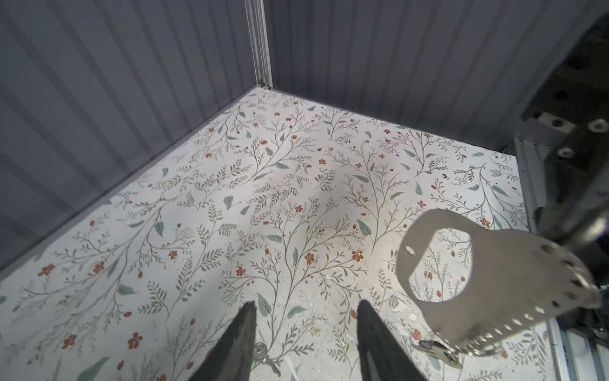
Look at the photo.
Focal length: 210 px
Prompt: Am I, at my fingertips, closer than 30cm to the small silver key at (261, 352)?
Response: yes

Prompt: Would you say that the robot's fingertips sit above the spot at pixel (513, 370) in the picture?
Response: yes

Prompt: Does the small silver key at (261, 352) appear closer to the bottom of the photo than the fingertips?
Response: yes

